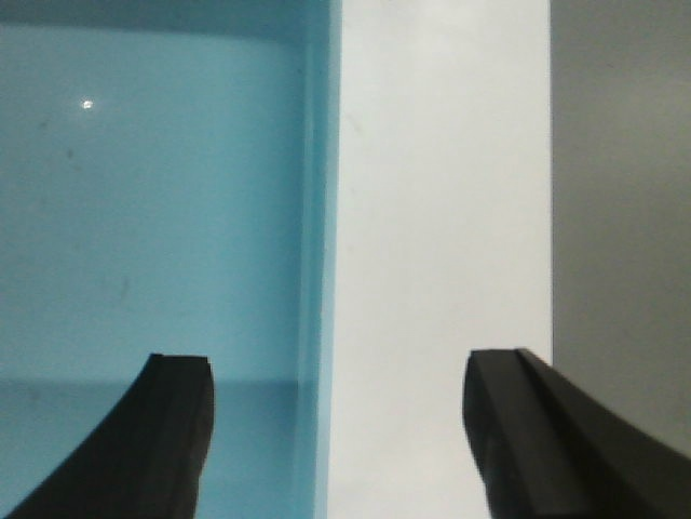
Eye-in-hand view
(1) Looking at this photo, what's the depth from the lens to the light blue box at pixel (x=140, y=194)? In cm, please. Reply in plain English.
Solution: Maybe 25.5 centimetres.
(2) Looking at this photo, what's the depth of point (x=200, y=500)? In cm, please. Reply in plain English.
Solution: Maybe 28.8 centimetres.
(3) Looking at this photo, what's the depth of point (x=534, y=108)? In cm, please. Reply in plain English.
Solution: Maybe 33.6 centimetres.
